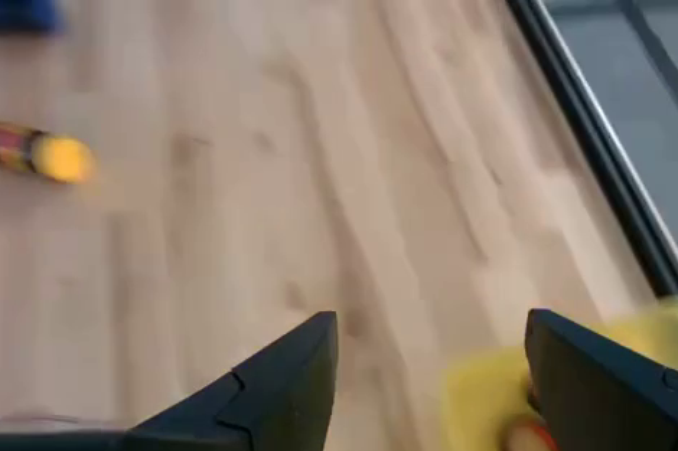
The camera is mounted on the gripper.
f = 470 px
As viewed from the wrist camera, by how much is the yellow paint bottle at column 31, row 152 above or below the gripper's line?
0.6 cm up.
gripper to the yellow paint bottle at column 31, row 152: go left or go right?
Left.
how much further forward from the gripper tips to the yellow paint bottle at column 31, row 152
Approx. 25.3 cm.
